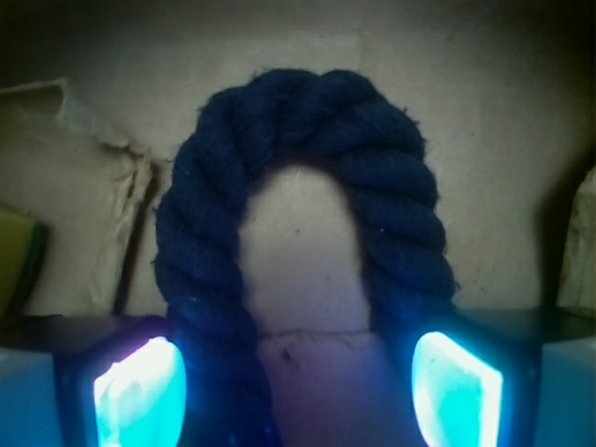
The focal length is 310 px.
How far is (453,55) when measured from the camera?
0.07 m

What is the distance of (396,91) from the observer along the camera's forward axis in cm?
7.3

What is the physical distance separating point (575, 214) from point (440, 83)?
1.64 inches

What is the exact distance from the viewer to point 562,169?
7.4 centimetres

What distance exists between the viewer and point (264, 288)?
0.233 feet

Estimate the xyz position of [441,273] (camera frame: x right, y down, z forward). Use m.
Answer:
(0.030, 0.010, 0.065)

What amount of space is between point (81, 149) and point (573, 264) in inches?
4.52

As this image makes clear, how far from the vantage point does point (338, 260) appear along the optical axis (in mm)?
72

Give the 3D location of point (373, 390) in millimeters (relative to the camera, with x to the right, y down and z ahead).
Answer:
(18, 38, 70)

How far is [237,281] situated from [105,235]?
32 mm

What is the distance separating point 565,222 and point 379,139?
0.05 meters

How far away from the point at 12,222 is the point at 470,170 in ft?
0.34

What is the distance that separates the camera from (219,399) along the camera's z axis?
60 millimetres

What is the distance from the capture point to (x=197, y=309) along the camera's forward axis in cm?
6.1

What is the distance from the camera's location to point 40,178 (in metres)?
0.07

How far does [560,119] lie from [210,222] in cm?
9.0

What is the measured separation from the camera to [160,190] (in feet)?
0.23

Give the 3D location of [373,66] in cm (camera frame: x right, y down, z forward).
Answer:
(1.8, -3.7, 7.3)
